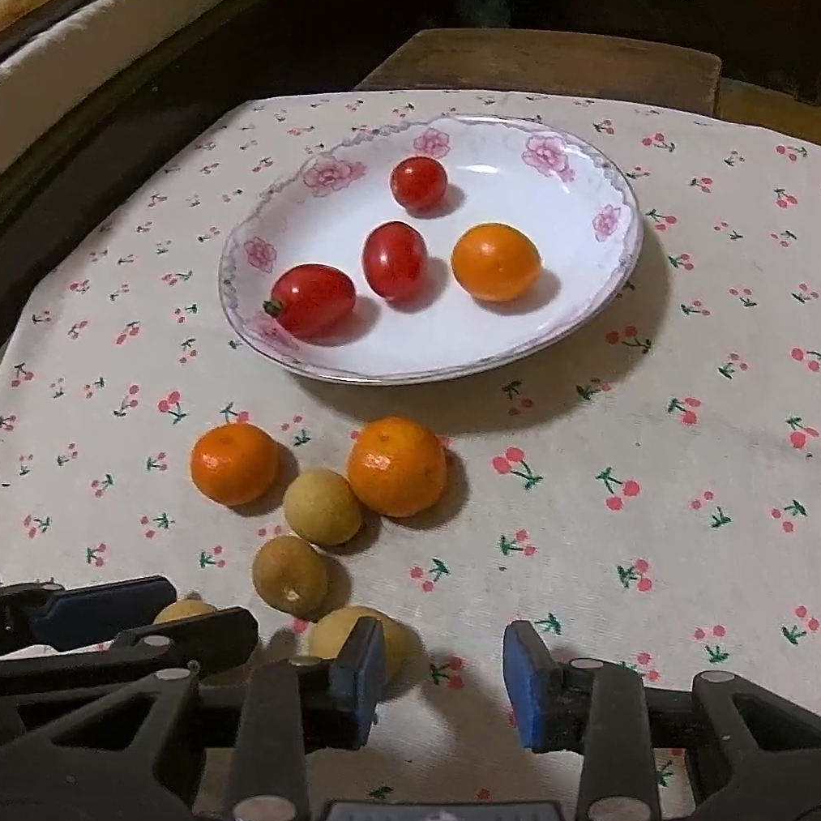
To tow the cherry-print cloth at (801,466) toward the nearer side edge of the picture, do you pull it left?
no

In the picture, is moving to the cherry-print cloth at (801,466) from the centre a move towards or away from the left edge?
away from

